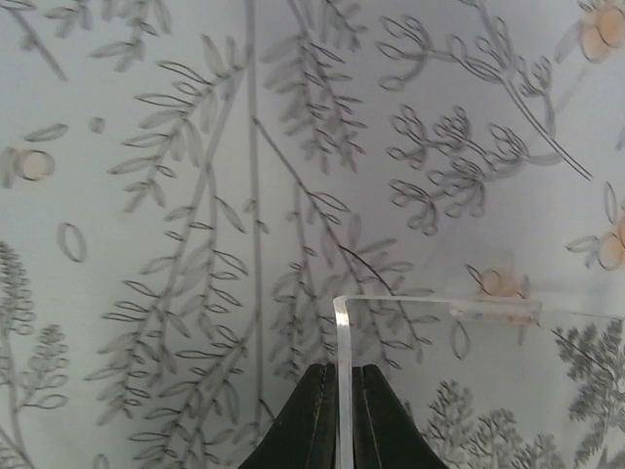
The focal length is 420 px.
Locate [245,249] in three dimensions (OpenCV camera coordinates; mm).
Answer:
(-14, 3, 93)

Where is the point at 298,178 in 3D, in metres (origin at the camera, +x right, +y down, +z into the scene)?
(-0.003, -0.012, 0.094)

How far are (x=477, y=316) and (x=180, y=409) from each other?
7.3 cm

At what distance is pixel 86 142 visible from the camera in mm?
86

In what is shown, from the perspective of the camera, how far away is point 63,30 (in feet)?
0.275

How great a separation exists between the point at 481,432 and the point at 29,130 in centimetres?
12.3

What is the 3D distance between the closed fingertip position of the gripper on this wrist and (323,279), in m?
0.024

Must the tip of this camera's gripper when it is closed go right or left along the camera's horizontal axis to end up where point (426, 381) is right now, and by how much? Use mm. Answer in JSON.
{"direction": "right", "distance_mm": 21}

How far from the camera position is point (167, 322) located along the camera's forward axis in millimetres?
90

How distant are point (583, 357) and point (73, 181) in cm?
13.2

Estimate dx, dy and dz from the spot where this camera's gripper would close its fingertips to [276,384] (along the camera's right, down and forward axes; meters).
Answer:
(-0.015, -0.001, 0.000)

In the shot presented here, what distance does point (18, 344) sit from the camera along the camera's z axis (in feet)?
0.280

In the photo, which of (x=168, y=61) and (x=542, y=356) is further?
(x=542, y=356)

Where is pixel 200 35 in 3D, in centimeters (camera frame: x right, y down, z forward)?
(-2.3, -4.1, 8.9)

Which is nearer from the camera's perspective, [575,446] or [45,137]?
[45,137]

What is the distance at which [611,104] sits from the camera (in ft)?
0.359

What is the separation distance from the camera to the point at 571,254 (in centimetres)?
10.9

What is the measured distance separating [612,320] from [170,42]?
132mm

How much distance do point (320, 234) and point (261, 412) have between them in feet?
0.138

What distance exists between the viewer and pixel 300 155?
0.308 ft

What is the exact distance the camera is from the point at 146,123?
0.287ft

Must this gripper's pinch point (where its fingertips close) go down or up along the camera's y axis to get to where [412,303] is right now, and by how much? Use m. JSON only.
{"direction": "up", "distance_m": 0.018}

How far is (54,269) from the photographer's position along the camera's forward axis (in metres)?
0.086
